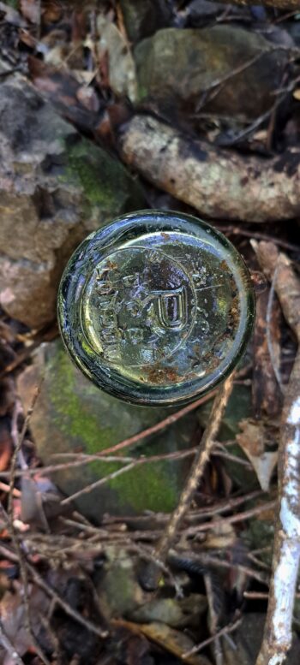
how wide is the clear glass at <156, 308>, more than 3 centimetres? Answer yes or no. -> Yes.
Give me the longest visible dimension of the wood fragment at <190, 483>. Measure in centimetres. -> Looks like 9.8 centimetres.
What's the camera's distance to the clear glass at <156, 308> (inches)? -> Somewhere near 12.0 inches.
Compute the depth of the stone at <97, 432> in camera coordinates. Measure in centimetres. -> It's about 37.8 centimetres away.
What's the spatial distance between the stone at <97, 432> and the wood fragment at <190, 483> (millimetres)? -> The distance is about 57 millimetres.
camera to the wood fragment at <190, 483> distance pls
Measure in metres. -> It's 0.344 metres away.
